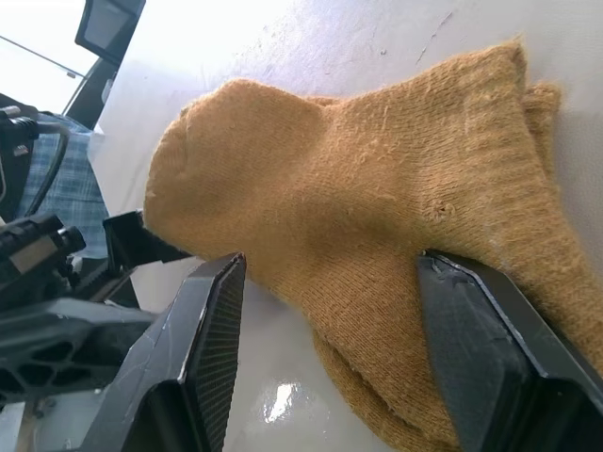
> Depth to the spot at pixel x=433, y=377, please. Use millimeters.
85mm
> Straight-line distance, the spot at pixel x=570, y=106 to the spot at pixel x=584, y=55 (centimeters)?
1.4cm
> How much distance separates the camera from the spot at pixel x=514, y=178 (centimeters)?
8.0cm
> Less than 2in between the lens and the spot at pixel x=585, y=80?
no
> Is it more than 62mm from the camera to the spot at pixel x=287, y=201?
yes
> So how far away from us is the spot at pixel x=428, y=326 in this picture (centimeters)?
8.8cm
